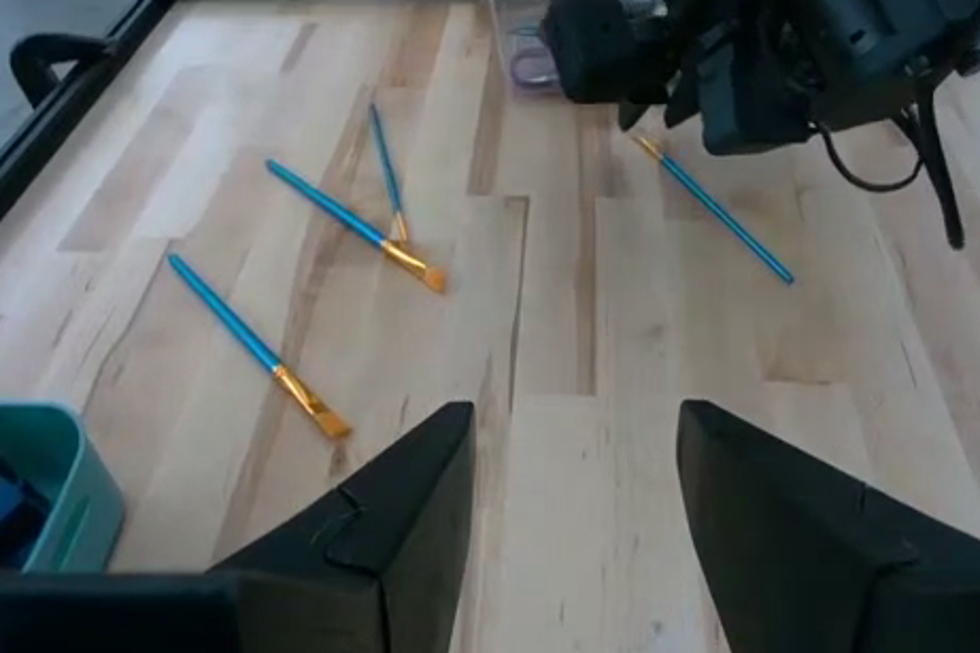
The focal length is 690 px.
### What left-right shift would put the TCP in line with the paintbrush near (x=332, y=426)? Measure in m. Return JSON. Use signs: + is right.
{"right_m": -0.105}

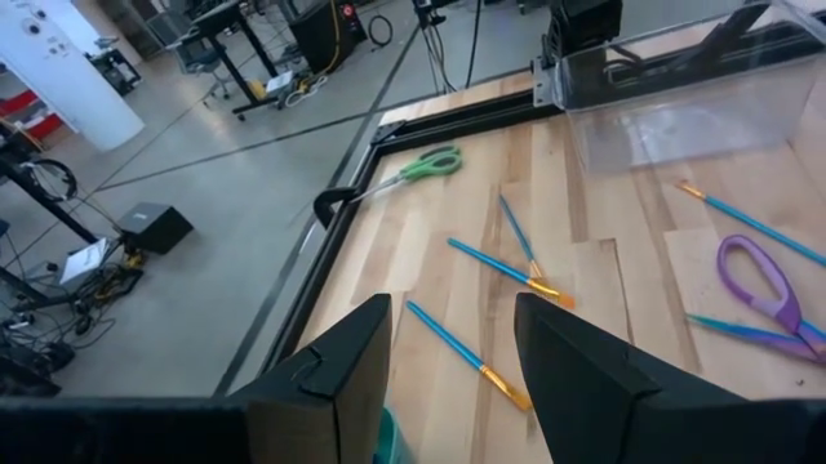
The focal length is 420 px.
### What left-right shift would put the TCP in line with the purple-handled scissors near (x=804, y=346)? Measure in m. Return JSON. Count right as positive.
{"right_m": 0.270}

